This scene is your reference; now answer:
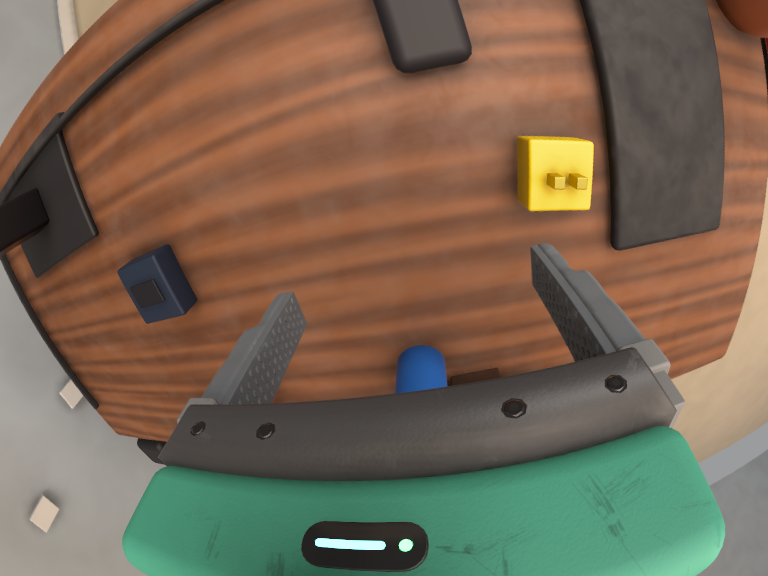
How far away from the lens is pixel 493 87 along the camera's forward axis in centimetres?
23.6

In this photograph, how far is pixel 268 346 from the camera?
0.412 ft

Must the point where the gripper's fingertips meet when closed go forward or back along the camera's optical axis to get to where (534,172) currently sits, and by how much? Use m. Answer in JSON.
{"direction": "forward", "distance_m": 0.084}

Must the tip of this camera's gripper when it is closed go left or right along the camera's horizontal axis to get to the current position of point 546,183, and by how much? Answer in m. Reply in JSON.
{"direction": "right", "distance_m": 0.118}

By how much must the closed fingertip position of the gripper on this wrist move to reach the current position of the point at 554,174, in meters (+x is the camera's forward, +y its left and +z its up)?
(0.077, -0.120, 0.088)

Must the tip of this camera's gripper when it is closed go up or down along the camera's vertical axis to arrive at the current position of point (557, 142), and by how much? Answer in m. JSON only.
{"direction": "up", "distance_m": 0.114}

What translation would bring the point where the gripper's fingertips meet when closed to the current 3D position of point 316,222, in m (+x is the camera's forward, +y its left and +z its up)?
(0.157, 0.076, 0.062)

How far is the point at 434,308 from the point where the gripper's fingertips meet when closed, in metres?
0.200

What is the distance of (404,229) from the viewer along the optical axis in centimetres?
30.7

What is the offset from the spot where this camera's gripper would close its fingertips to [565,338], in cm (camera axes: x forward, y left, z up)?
(-4.5, -5.2, -1.8)

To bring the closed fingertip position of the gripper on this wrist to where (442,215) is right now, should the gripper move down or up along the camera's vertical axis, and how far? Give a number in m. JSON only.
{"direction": "up", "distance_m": 0.066}

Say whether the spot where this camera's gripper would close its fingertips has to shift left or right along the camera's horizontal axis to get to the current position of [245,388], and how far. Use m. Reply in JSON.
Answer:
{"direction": "left", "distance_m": 0.060}

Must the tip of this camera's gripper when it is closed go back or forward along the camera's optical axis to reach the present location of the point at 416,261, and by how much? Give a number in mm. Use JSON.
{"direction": "forward", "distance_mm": 170}

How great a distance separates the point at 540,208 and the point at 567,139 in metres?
0.064

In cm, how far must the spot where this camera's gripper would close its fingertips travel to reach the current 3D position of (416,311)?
20.1

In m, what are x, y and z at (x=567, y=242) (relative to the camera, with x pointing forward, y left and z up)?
(0.298, -0.182, 0.045)

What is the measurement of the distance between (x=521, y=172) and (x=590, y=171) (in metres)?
0.060

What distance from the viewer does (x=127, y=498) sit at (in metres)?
0.789

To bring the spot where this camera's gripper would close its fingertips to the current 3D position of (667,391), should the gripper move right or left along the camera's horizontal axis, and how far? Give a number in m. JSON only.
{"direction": "right", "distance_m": 0.053}

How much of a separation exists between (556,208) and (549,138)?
0.193 feet
